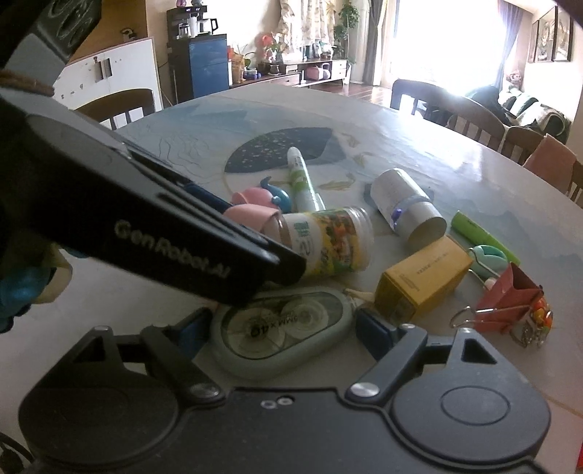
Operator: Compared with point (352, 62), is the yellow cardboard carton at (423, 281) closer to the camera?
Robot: yes
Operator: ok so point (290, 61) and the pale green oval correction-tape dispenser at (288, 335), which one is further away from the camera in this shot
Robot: Point (290, 61), it's more distant.
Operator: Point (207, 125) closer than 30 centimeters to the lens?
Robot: no
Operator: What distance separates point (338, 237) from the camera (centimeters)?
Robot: About 15.9 centimeters from the camera.
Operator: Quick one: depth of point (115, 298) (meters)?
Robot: It's roughly 0.165 meters from the lens.
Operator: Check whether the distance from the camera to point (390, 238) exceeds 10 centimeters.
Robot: yes
